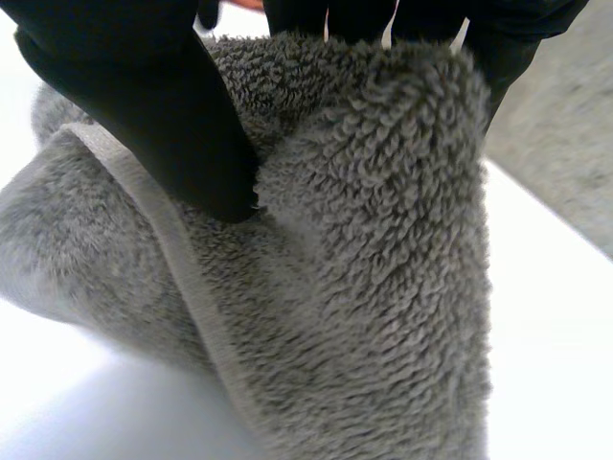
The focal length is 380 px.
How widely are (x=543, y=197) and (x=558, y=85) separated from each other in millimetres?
172

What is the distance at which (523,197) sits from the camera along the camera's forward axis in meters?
0.57

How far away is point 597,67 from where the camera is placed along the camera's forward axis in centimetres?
53.3

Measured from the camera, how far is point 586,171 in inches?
22.16

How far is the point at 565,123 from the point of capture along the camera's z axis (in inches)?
22.43

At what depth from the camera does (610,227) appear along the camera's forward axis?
1.820 ft

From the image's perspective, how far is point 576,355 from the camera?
0.30 meters

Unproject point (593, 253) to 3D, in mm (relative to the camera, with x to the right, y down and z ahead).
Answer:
(401, 37, 516)

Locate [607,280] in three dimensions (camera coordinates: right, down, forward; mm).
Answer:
(369, 65, 452)

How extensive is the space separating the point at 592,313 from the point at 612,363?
66mm

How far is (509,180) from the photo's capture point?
608mm

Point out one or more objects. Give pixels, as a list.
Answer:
- grey towel (383,240)

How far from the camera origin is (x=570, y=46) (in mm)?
549
